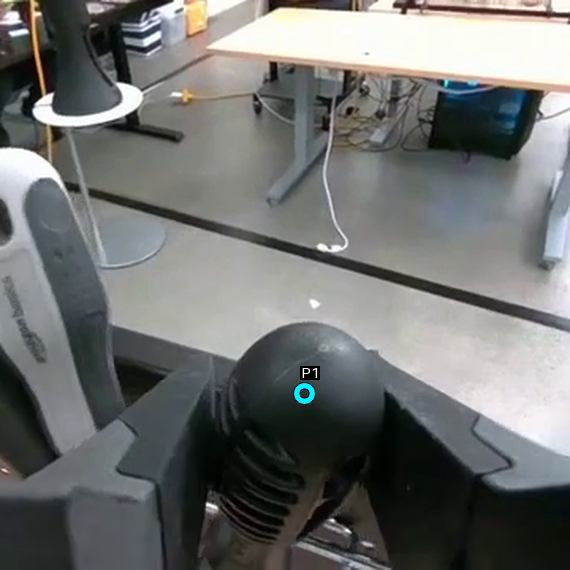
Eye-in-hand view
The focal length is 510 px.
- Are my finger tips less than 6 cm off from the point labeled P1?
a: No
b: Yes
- b: Yes
